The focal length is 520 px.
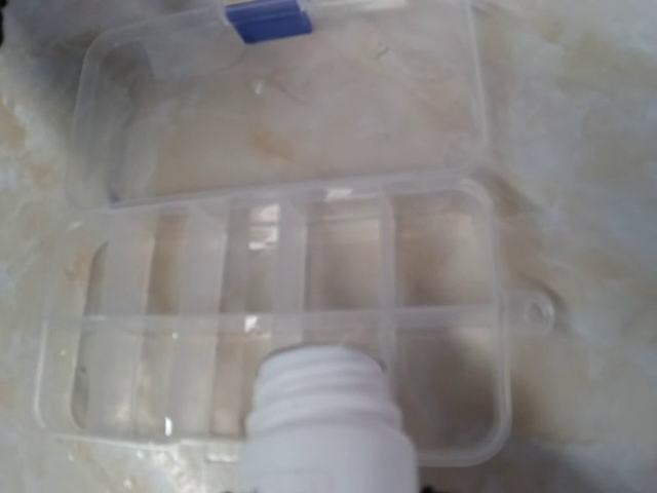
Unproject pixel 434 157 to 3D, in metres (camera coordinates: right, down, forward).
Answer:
(0.031, -0.025, 0.144)

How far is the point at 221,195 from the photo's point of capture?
16.0 centimetres

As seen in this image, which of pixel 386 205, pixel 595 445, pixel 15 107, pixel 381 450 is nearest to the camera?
pixel 381 450

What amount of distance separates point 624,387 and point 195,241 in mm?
124

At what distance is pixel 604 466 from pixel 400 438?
2.29 inches

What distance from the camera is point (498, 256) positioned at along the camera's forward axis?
0.130 m

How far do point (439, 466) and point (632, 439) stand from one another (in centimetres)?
4.6

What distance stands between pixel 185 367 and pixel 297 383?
0.064 metres

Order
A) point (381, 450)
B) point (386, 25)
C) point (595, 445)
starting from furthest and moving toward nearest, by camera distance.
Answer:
1. point (386, 25)
2. point (595, 445)
3. point (381, 450)

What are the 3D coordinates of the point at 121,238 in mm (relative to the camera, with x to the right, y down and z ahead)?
(-66, -3, 165)

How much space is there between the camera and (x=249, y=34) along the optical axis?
17.3 cm

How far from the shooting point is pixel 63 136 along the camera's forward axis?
0.192 m

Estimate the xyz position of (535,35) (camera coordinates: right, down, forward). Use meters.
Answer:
(0.066, -0.066, 0.150)

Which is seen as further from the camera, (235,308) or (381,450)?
(235,308)

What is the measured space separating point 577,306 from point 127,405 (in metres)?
0.126

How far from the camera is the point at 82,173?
18.1 centimetres

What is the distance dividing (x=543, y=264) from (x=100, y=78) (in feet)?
0.583

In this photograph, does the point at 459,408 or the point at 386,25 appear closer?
the point at 459,408

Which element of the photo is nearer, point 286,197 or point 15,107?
point 286,197

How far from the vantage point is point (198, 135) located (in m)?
0.171

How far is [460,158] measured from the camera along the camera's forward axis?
142 mm

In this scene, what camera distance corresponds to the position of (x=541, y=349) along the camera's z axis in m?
0.119

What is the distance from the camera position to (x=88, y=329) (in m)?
0.157
